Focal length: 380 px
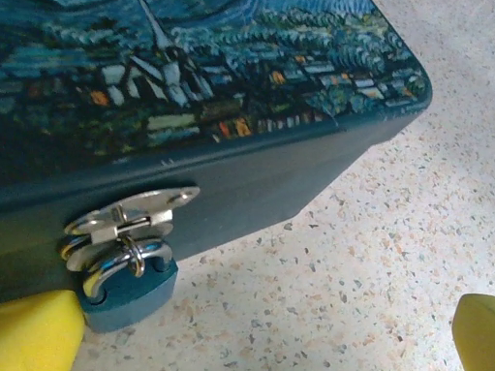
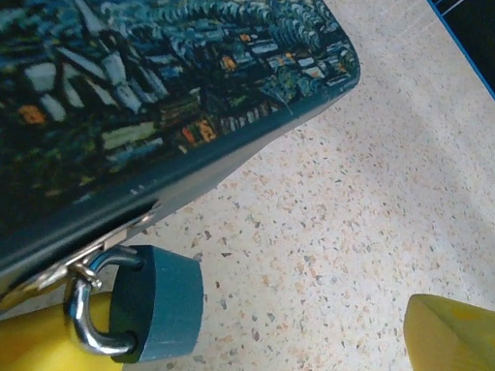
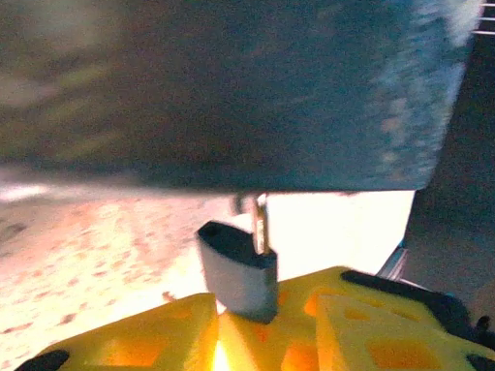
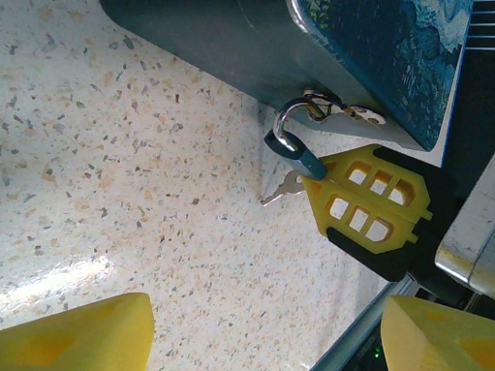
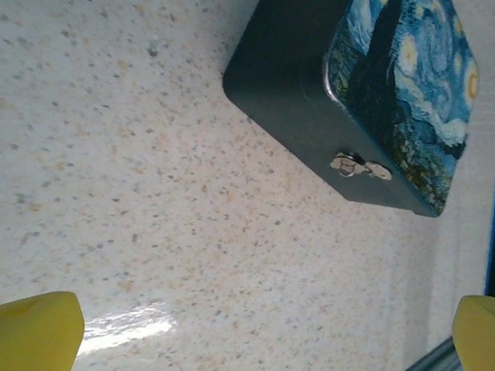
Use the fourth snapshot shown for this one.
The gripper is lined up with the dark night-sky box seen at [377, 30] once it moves 3 cm right and 6 cm up.
